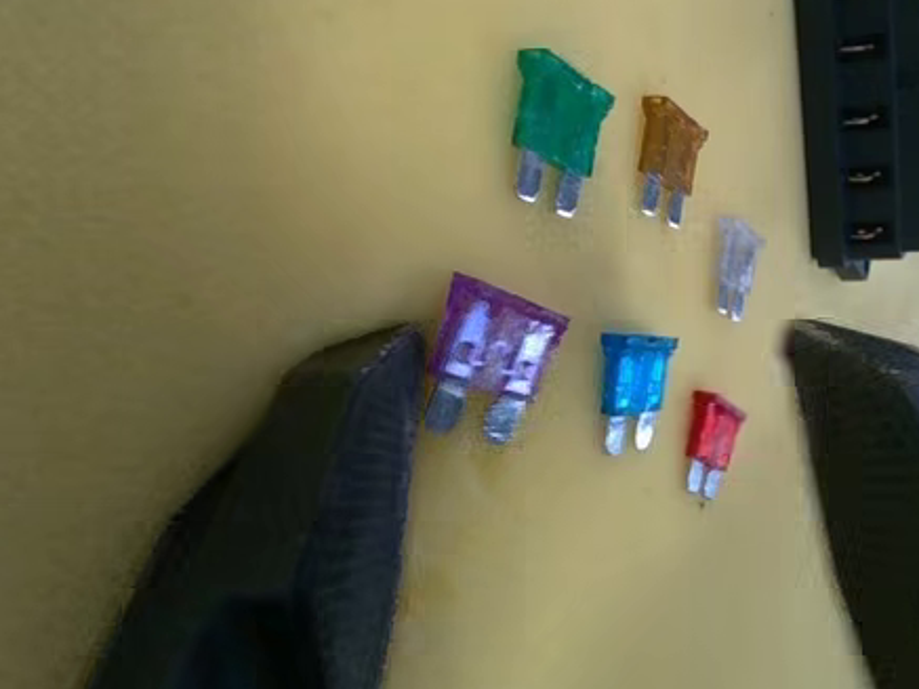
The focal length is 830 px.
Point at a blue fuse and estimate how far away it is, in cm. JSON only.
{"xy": [636, 358], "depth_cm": 13.2}
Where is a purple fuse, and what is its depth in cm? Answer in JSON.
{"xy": [495, 347], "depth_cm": 10.3}
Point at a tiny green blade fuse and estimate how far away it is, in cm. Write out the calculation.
Location: (560, 112)
Edges: (558, 212), (566, 63)
Size in the image = sqrt((566 - 558)^2 + (212 - 63)^2) = 149 px
Physical size ≈ 2.1 cm
Distance from the camera = focal length * physical size / size in the image = 830 * 2.1 / 149 = 11.7 cm
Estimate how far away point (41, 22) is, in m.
0.064
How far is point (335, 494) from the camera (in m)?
0.061
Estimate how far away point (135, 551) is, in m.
0.071
